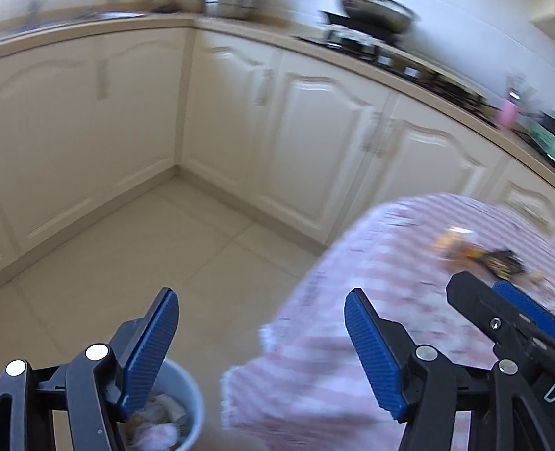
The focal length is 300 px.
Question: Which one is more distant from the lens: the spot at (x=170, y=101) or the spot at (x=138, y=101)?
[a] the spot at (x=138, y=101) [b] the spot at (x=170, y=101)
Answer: [b]

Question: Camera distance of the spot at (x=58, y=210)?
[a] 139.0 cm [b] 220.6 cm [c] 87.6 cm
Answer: [c]

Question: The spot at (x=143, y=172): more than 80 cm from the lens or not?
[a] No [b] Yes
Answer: [b]

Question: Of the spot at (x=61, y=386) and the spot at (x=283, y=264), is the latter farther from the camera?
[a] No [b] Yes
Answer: [b]

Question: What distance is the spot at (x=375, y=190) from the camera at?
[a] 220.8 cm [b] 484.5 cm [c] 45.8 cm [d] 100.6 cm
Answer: [d]

